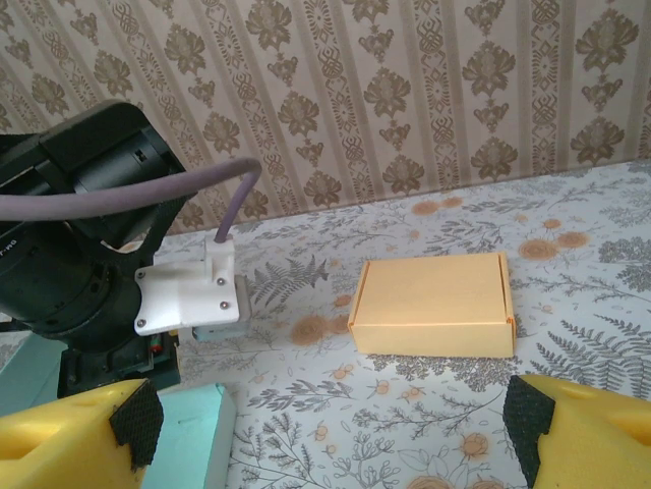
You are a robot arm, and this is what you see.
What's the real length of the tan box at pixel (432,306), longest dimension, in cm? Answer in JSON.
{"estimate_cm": 15.2}
